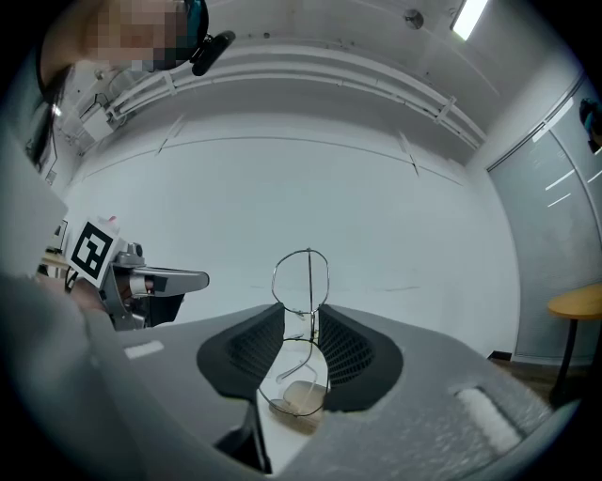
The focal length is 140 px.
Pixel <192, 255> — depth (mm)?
About 680 mm
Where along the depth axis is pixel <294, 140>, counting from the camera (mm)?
About 968 mm
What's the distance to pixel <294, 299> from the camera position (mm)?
About 660 mm
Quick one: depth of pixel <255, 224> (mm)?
About 761 mm
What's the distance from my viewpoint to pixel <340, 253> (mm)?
About 746 mm
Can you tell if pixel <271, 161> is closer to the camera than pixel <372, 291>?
No
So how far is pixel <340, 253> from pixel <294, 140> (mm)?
About 903 mm
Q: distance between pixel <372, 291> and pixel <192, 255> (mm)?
About 1015 mm
